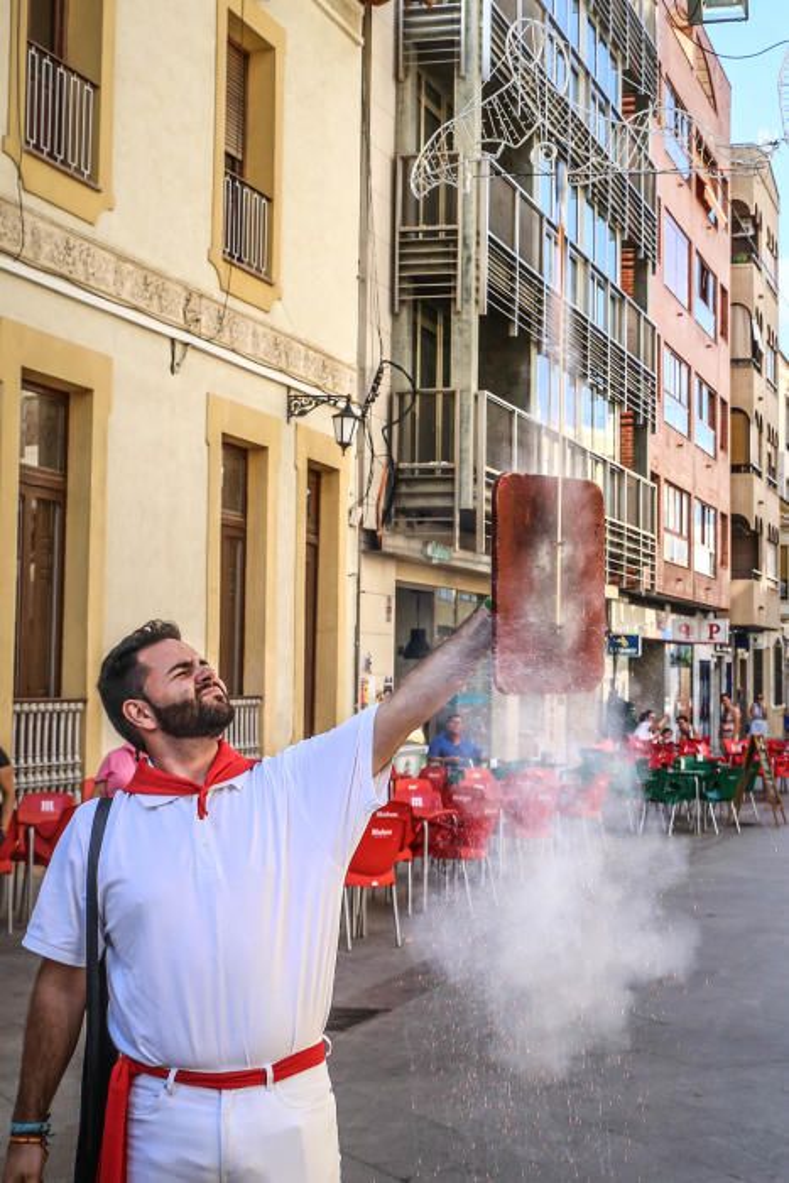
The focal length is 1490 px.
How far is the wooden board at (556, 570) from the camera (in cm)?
254.9
